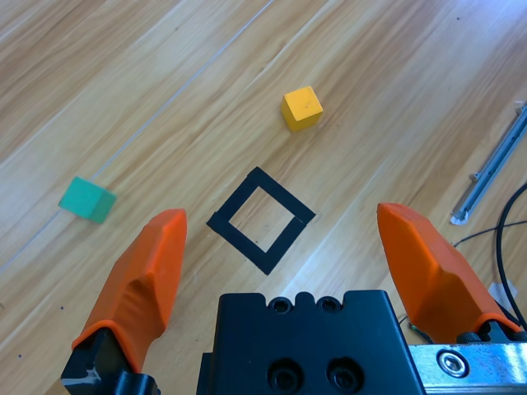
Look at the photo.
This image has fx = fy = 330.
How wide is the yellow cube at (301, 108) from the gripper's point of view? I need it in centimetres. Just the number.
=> 5.3
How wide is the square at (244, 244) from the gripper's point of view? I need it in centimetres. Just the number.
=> 10.1
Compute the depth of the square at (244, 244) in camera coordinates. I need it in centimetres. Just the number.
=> 41.6
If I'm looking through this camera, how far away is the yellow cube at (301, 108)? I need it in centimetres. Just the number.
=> 41.9
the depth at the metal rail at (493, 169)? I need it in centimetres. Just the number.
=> 44.3
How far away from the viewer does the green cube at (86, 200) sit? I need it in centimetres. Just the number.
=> 37.7
